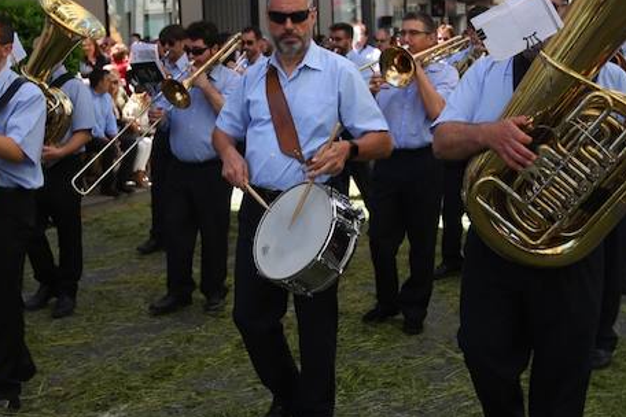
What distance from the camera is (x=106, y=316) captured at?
6173 millimetres

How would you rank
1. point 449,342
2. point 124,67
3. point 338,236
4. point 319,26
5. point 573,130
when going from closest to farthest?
point 573,130
point 338,236
point 449,342
point 124,67
point 319,26

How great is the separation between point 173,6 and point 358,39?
523 cm

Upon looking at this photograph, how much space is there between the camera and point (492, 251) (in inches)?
133

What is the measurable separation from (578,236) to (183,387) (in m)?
2.47

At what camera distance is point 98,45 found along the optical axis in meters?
11.1

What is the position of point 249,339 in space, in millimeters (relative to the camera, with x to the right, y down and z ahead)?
(-278, 564, 3954)

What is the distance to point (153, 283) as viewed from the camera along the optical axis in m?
6.98

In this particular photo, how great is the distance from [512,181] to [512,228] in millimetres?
166

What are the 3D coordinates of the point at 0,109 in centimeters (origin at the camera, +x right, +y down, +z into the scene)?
(-150, -48, 426)

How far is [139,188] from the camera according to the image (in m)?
11.2

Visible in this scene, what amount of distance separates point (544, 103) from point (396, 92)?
302cm

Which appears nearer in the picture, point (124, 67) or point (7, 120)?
point (7, 120)

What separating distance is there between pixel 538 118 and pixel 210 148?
324 centimetres

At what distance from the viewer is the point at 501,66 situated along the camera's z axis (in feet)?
11.3

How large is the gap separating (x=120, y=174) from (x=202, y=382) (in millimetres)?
6411

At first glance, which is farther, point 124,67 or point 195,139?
point 124,67

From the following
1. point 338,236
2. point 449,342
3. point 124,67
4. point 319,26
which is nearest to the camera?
point 338,236

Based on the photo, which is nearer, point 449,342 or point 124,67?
point 449,342

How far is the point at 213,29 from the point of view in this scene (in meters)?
6.42

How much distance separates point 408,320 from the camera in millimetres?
5723

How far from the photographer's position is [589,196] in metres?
3.11

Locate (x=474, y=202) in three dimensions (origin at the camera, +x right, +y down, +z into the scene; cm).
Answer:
(56, -2, 322)
